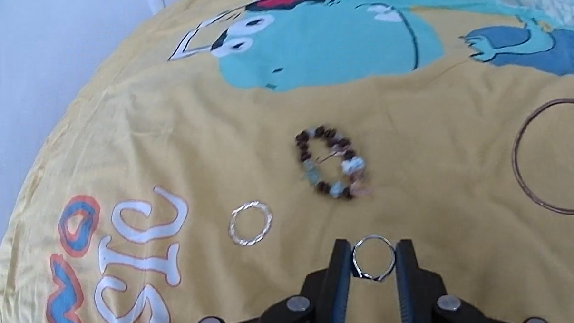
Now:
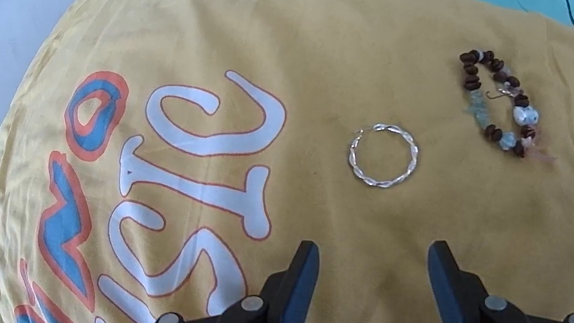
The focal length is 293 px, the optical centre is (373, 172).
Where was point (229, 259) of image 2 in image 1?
[159, 300]
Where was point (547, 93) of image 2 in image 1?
[374, 140]
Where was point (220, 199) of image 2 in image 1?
[154, 265]
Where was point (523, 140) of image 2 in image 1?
[351, 184]
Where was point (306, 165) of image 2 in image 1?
[200, 238]
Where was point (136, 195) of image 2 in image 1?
[109, 272]
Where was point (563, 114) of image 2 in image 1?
[395, 152]
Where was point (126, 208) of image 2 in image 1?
[104, 281]
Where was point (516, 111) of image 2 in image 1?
[343, 164]
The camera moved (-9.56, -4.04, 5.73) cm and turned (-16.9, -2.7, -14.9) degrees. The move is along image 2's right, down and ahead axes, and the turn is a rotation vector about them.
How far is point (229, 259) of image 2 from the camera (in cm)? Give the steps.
Match in image 1: (159, 300)
Lens distortion: too large to triangulate
Depth by eye ~ 13.1 cm
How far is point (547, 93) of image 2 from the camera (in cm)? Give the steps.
Match in image 1: (374, 140)
Lens distortion: too large to triangulate
Depth by eye ~ 18.1 cm
